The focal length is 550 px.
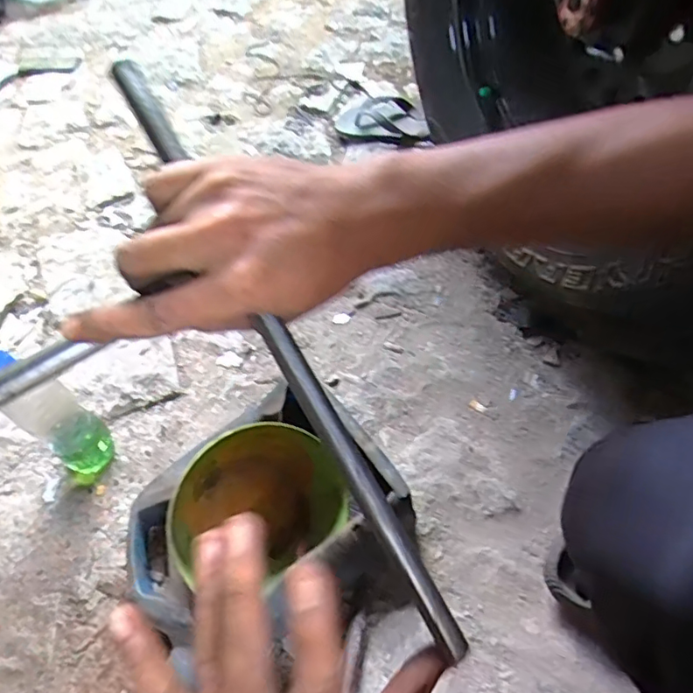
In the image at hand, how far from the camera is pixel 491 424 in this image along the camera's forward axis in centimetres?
72.8

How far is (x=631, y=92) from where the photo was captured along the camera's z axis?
67.5cm

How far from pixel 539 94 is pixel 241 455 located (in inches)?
24.01

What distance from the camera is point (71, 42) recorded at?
1345 mm

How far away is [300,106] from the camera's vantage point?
1.19 m

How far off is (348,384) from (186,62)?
0.94 m

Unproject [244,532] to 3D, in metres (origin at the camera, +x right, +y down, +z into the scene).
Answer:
(-0.037, 0.067, 0.196)

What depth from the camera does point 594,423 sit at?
0.68 m

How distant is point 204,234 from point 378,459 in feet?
1.37

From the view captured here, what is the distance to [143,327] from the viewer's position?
0.808 ft

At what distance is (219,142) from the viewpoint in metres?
1.14

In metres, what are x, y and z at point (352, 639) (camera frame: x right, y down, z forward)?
(0.006, 0.306, 0.572)

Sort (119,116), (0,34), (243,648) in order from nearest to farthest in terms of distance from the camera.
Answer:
(243,648) < (119,116) < (0,34)

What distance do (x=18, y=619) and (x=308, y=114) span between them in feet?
3.33

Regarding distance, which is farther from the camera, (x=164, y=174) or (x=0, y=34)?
(x=0, y=34)

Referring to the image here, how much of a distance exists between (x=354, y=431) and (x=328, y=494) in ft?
0.27

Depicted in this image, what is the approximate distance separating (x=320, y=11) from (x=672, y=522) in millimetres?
1513

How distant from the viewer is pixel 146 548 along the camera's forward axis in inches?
25.63

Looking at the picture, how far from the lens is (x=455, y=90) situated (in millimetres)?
776

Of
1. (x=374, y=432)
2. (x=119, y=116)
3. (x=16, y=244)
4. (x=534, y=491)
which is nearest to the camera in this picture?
(x=534, y=491)

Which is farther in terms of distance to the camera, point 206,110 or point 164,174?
point 206,110

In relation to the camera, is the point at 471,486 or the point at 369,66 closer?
the point at 471,486

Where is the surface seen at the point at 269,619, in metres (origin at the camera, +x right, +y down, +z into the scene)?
(-0.027, 0.095, 0.189)
